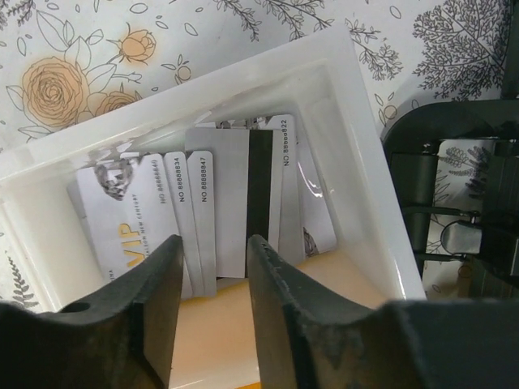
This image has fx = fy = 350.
Query: Does a leftward translation of the gripper move it toward the white bin located at 32,169?
Result: yes
Query: one word, left or right: which side of the card located at 199,160 is the white bin located at 32,169 on in the picture?
Result: left
Query: camera-relative depth of the white bin located at 32,169 versus the card located at 199,160: closer or farther?
Result: closer
